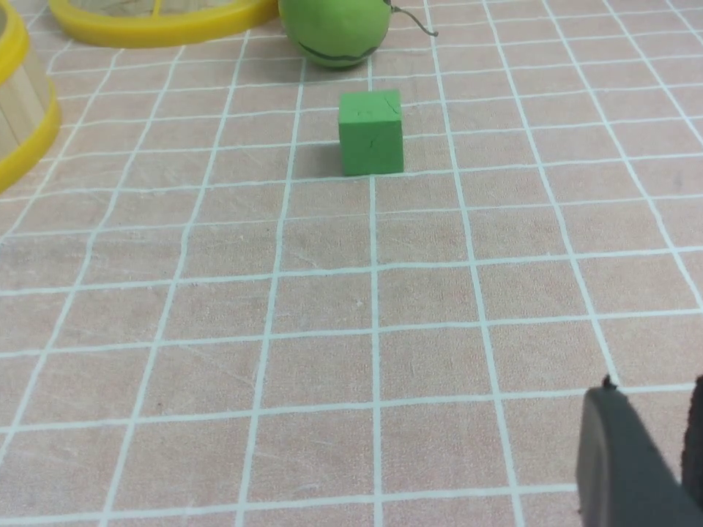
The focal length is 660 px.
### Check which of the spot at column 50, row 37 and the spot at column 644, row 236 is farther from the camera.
spot at column 50, row 37

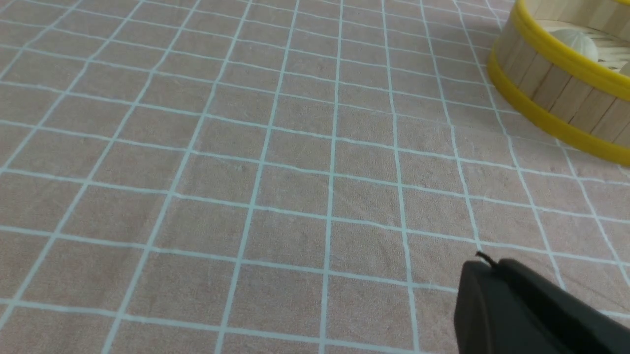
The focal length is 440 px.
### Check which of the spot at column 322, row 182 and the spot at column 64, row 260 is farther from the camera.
spot at column 322, row 182

